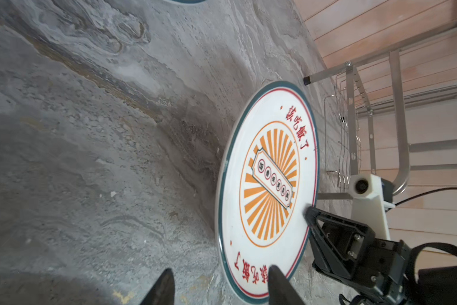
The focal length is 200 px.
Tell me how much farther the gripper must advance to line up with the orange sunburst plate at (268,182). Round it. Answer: 0.09m
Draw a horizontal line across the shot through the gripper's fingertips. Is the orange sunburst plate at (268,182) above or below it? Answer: above
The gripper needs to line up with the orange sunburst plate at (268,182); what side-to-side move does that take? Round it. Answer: right 0.04m
